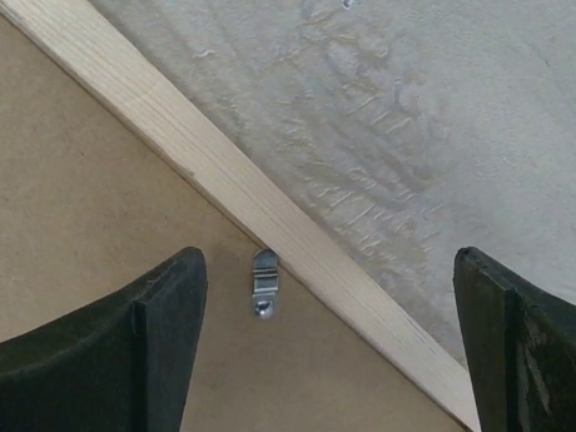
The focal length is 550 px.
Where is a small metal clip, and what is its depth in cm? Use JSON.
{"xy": [264, 283], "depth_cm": 17.1}
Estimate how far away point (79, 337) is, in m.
0.084
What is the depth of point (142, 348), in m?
0.100
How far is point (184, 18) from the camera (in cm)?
15.5
